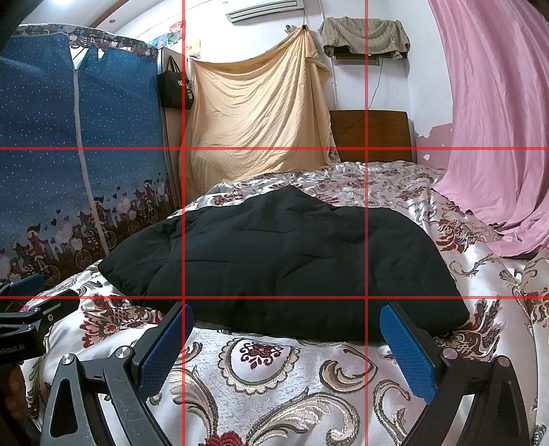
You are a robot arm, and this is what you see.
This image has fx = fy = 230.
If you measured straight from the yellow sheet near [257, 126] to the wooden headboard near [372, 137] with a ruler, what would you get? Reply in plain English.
Close to 0.96 m.

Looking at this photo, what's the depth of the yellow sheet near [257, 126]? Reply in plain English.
Its depth is about 1.61 m.

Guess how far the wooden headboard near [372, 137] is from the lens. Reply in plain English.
It's 1.73 m away.

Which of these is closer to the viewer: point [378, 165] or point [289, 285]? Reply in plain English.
Point [289, 285] is closest.

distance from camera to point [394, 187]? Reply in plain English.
I'd say 0.95 m.

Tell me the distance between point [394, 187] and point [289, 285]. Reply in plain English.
approx 0.92 m

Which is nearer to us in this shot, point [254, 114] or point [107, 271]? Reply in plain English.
Point [107, 271] is closer.

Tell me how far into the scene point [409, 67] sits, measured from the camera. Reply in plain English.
I'd estimate 1.42 m.

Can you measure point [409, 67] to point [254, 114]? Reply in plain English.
approx 1.46 m

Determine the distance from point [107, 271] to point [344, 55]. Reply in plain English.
Roughly 2.22 m in a straight line.

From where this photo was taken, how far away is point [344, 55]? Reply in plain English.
It's 1.57 m away.

